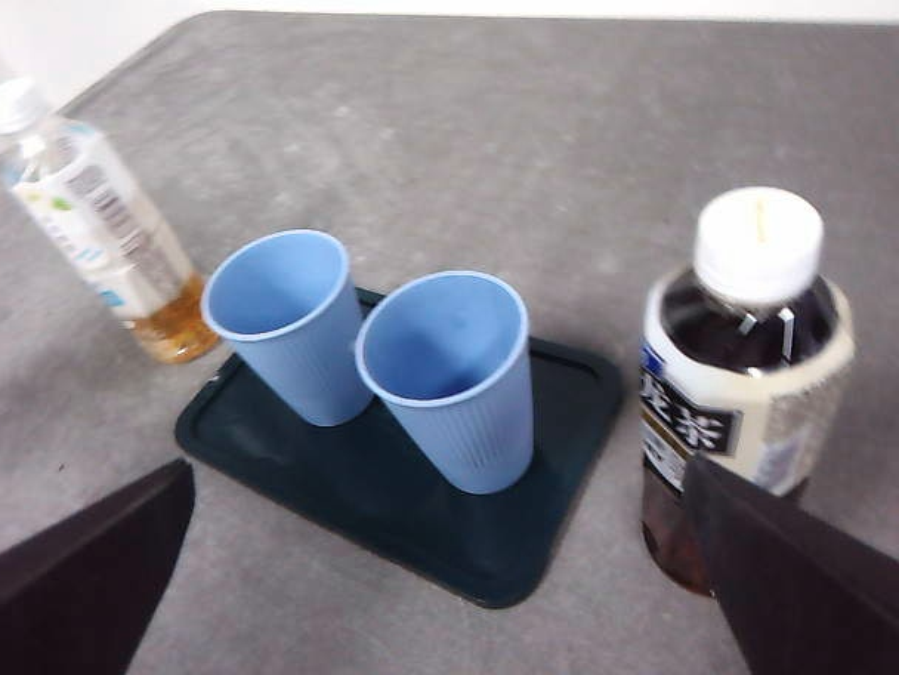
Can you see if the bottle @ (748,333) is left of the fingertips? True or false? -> false
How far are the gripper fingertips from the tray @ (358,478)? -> 28.4 centimeters
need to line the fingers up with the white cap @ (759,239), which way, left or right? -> right
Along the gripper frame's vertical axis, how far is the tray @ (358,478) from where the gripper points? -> 16.0 centimeters down
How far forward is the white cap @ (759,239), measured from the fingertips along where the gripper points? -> 7.6 centimeters
